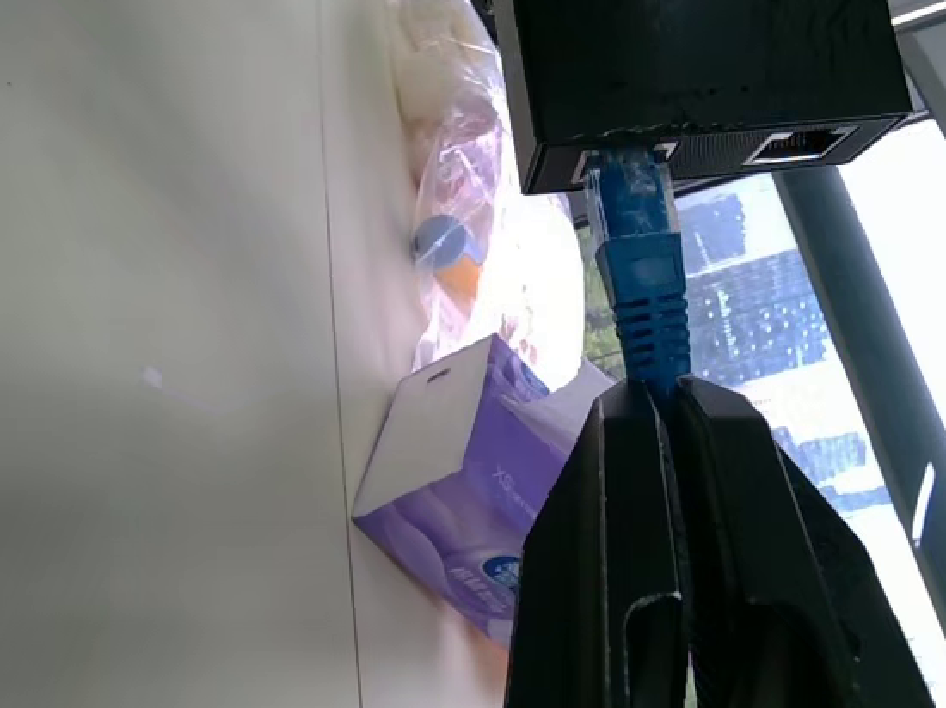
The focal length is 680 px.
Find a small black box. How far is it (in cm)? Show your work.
Location: (743, 57)
Opposite edges: (505, 70), (893, 32)
Size in pixels = sqrt((893 - 505)^2 + (70 - 32)^2) = 390 px
Actual size ≈ 5.3 cm
Distance from the camera = focal length * actual size / size in pixels = 680 * 5.3 / 390 = 9.2 cm
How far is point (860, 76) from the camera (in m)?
0.091
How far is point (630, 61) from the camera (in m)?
0.089
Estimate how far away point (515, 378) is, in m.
0.275
